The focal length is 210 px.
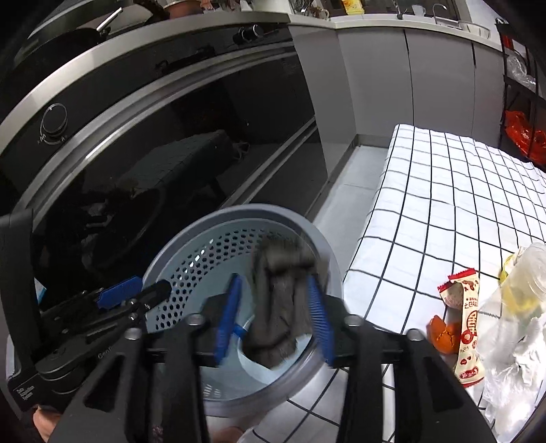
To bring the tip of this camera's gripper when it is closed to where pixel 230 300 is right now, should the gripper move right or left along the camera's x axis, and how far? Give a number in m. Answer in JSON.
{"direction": "left", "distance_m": 0.023}

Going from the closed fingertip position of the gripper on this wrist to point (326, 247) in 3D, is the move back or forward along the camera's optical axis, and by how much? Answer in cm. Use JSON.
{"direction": "forward", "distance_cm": 7.8}

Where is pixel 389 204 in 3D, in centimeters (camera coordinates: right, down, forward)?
(15.1, -3.6, 24.5)

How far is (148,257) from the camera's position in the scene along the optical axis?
339mm

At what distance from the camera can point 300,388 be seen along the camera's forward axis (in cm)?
13.9

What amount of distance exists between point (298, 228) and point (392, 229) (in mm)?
113

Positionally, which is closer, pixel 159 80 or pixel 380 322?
pixel 380 322

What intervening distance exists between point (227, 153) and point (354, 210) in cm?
61.7

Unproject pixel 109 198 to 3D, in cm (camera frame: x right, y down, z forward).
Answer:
(-26.0, -5.3, 25.1)

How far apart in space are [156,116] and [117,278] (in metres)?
0.29

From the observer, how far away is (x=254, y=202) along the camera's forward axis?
0.53 metres

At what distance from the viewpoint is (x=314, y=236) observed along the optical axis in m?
0.22

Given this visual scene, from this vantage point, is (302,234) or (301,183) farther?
(301,183)

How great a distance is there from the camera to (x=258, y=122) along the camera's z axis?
46.7 cm

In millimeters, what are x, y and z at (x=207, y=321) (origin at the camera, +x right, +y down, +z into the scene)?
(-28, 37, 79)

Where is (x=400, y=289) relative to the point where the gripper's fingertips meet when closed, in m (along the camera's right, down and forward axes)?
(0.122, 0.020, 0.044)

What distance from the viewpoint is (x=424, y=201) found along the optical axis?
0.23 metres

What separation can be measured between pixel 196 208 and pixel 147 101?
23.3 centimetres

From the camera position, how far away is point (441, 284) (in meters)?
0.16

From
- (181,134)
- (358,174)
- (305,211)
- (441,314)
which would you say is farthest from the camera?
(358,174)

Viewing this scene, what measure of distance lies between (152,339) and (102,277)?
1.044 feet

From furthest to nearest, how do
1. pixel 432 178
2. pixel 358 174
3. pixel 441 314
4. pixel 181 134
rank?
pixel 358 174, pixel 181 134, pixel 432 178, pixel 441 314

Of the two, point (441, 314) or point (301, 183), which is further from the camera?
point (301, 183)

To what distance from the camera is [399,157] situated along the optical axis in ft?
1.00

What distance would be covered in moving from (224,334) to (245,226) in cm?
24.3

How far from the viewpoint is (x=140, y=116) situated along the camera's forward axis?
246 mm

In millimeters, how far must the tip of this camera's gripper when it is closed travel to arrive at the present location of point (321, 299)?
38
